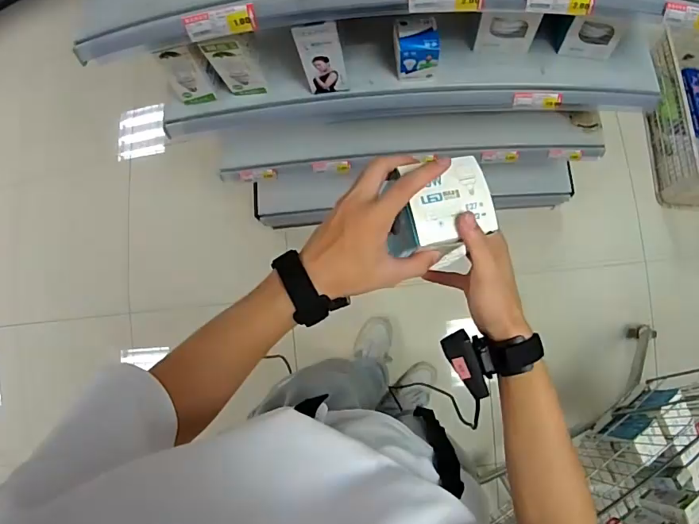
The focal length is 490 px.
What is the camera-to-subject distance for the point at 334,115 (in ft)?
3.072

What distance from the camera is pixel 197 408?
424 mm

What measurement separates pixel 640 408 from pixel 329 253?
2.896 ft

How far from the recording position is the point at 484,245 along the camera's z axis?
0.416 metres

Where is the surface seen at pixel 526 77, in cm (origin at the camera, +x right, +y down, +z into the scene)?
(30.9, -33.4, 78.9)

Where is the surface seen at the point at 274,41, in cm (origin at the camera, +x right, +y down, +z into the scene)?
(-13.3, -37.6, 76.9)

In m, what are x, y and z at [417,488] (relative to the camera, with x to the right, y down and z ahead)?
(0.058, 0.202, 0.401)

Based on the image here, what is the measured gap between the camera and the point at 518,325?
0.434 m

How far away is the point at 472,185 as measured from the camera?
0.431 metres

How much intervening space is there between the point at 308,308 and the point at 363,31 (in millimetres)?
564

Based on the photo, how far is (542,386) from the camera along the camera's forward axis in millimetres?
424

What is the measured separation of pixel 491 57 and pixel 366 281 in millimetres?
558

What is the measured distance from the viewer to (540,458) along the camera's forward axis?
415 mm

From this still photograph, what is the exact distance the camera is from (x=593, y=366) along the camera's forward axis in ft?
4.440

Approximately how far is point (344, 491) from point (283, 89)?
667mm

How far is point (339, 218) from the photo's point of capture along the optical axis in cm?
41.3
